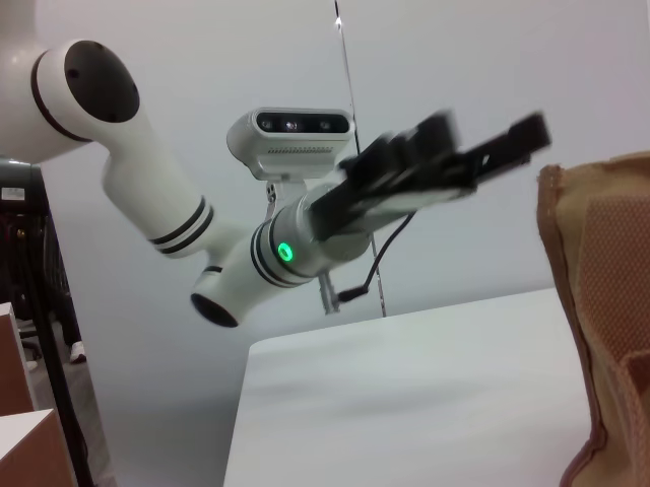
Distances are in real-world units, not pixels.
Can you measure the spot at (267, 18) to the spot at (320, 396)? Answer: It's about 0.479 metres.
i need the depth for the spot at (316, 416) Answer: It's 0.579 metres away.
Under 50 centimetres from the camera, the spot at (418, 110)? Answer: no
